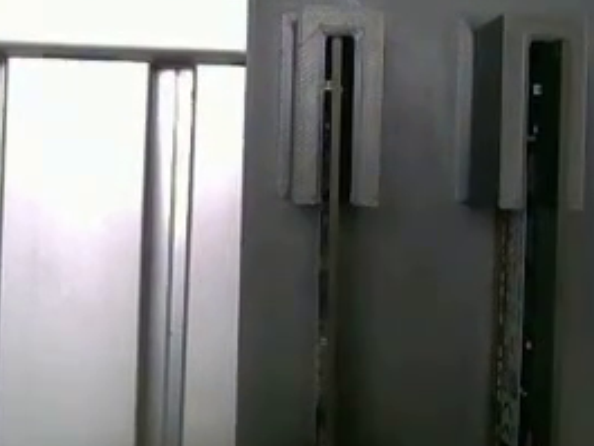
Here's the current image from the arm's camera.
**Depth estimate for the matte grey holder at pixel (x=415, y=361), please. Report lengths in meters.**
approx. 0.179 m

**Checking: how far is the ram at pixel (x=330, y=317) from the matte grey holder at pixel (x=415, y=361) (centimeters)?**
approx. 2.2 cm

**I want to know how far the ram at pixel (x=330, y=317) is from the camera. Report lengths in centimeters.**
approx. 17.0 cm

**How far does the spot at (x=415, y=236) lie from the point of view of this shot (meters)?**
approx. 0.178 m

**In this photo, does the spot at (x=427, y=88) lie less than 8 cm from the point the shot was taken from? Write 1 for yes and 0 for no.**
0

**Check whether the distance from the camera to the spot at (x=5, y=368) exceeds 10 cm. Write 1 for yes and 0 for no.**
1

